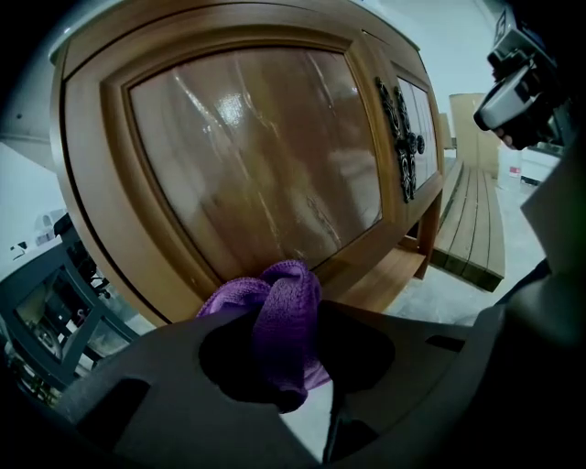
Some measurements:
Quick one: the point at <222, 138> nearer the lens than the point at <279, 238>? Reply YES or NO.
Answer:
YES
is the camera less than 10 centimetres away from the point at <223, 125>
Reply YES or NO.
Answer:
YES
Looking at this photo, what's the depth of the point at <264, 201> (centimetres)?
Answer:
Looks like 8.4 centimetres.
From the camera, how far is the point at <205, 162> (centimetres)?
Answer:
The camera is 6.3 centimetres from the point at <205, 162>.
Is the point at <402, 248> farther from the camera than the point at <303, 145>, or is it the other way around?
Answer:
The point at <402, 248> is deeper.
